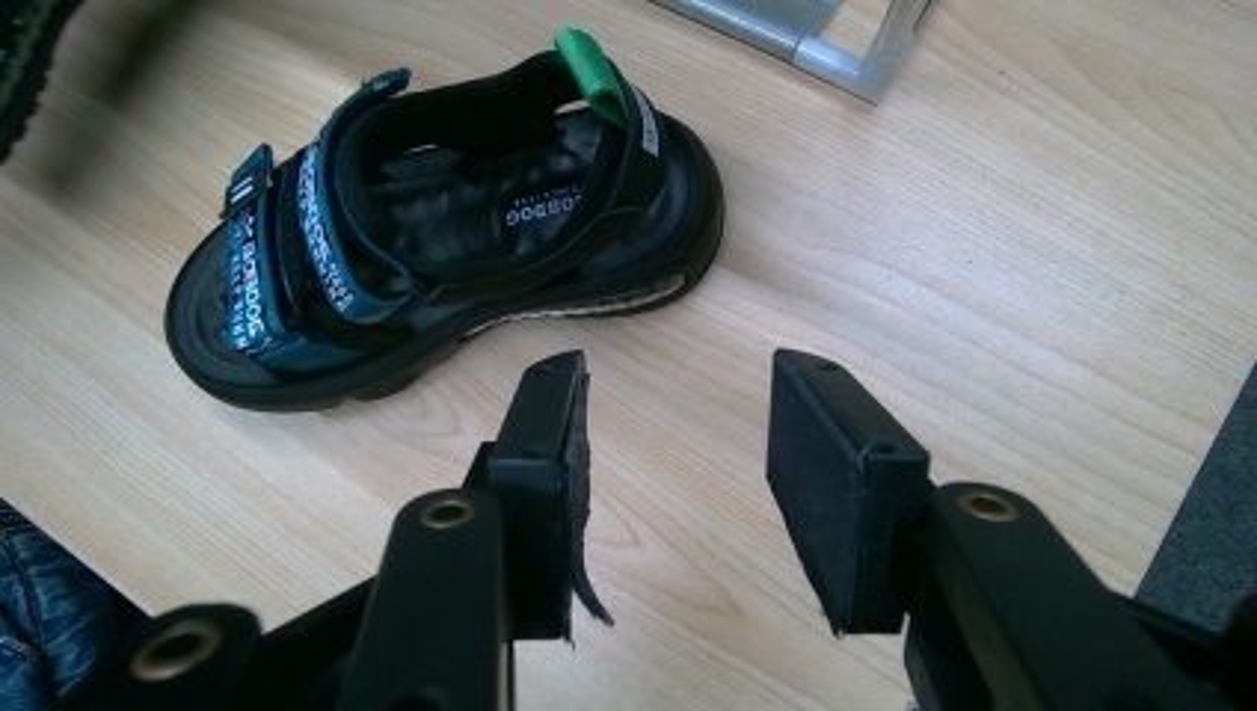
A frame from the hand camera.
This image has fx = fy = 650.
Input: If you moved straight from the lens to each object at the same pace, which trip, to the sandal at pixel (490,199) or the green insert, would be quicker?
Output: the green insert
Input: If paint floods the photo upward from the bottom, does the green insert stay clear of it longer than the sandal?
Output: yes
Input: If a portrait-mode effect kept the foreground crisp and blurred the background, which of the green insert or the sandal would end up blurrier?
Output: the sandal
